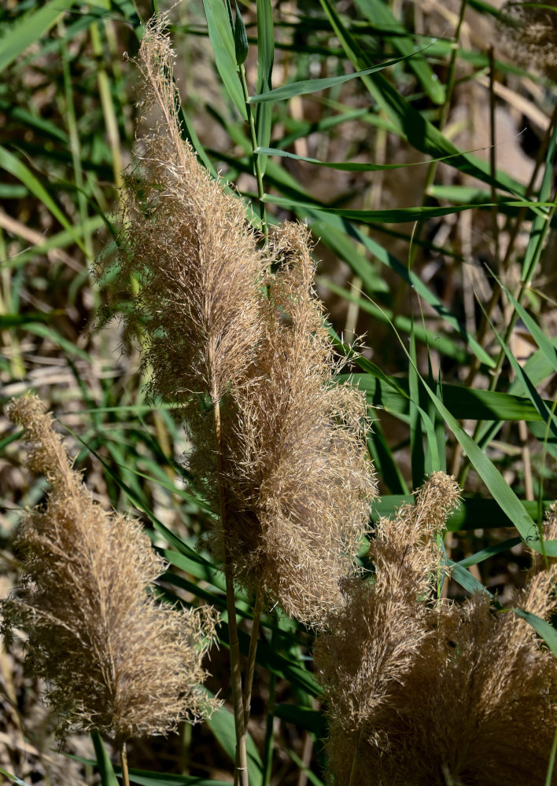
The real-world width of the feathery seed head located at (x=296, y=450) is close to 8.9 cm.
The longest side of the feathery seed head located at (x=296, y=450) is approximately 26.2 cm.
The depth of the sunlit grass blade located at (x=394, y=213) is 86.0 cm.
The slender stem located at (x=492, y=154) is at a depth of 101.7 cm.
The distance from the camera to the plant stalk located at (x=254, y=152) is 86.0 cm.
